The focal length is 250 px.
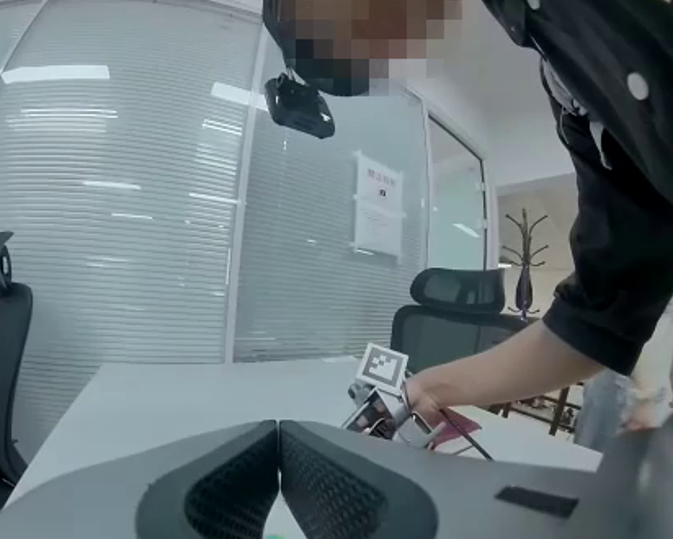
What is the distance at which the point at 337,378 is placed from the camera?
779 millimetres

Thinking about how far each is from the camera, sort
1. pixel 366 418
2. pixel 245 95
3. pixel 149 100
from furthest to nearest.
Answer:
1. pixel 245 95
2. pixel 149 100
3. pixel 366 418

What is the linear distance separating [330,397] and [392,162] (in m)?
1.218

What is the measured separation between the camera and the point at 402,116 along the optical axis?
141.4 centimetres

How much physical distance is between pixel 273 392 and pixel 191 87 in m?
1.122

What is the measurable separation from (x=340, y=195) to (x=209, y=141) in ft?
1.940

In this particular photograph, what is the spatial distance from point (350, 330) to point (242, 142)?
0.930 m

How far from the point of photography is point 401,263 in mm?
1352

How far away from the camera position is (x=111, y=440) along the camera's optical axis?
242mm

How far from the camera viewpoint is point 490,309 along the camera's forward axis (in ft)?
2.443

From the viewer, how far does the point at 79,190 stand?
0.518 m

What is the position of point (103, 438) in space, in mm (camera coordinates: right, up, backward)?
(-383, -286, -236)

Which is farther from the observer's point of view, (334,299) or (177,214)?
(334,299)

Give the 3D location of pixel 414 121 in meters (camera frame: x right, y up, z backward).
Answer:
(0.514, 0.927, -1.479)

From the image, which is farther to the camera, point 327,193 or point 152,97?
point 327,193

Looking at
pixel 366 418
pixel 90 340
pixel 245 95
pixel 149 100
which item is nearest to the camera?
pixel 366 418

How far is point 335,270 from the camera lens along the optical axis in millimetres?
1097

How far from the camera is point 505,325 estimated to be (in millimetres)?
712

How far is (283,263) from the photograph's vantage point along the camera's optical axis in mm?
951

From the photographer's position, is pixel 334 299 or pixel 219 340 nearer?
pixel 219 340

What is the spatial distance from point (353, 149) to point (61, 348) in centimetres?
146.2

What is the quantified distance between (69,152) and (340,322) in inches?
49.86

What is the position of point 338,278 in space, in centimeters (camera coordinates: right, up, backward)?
(1.2, -3.9, -110.6)
